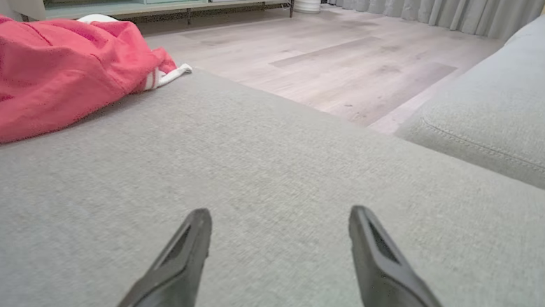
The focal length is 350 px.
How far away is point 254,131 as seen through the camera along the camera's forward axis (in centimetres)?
32.1

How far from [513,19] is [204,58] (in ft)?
8.746

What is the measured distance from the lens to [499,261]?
19.3 centimetres

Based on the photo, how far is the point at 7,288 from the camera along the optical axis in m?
0.164

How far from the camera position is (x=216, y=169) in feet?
0.844

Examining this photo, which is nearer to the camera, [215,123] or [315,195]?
[315,195]

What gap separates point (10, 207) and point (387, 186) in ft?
0.841

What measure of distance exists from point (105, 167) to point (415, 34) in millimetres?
3073

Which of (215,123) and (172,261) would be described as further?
(215,123)

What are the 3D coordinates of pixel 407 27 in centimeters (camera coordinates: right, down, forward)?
(116.3, -107.6, 307.4)

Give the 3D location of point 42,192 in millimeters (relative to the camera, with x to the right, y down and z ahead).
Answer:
(-153, 26, 226)

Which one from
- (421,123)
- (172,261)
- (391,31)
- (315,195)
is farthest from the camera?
(391,31)

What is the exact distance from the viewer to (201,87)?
0.432 metres

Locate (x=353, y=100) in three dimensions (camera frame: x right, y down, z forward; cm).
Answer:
(34.5, -22.2, 149.7)

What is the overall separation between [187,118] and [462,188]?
0.246 m

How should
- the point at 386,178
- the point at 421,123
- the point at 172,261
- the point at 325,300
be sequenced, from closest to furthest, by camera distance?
the point at 172,261, the point at 325,300, the point at 386,178, the point at 421,123

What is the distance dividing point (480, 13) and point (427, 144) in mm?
3262

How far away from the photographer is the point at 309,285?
0.555 ft

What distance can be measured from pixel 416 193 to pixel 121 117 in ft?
0.874

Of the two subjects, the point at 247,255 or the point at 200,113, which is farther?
the point at 200,113

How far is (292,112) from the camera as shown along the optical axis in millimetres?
391

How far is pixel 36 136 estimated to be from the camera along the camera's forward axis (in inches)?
11.40

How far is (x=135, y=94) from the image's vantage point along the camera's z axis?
0.380 m
